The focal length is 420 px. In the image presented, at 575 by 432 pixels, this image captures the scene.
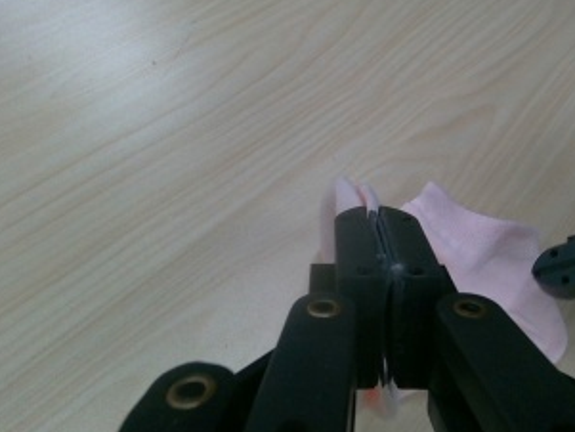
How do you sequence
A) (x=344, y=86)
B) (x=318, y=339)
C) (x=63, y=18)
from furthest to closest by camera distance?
(x=63, y=18), (x=344, y=86), (x=318, y=339)

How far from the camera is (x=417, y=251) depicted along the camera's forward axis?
8.6 centimetres

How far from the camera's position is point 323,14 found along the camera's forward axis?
0.963ft

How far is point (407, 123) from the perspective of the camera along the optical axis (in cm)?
24.8

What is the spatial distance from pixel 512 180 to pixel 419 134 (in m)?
0.06

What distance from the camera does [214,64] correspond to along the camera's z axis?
26.8 cm

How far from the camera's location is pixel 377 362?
8.0cm

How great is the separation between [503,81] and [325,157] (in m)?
0.14

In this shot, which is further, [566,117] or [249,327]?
[566,117]

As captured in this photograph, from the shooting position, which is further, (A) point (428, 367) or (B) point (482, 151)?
(B) point (482, 151)

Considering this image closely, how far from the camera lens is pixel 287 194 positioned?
223 millimetres

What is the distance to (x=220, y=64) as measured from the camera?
0.27 meters

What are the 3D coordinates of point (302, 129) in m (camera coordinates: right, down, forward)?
(0.010, -0.051, 0.244)

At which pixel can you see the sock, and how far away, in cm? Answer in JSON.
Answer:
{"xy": [486, 260], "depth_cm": 19.4}

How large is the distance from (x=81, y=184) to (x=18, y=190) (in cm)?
2.9

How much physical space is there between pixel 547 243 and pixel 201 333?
0.18m

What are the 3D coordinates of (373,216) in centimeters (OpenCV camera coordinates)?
(2.3, 0.0, 11.0)

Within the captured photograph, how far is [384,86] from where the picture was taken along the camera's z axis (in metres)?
0.26
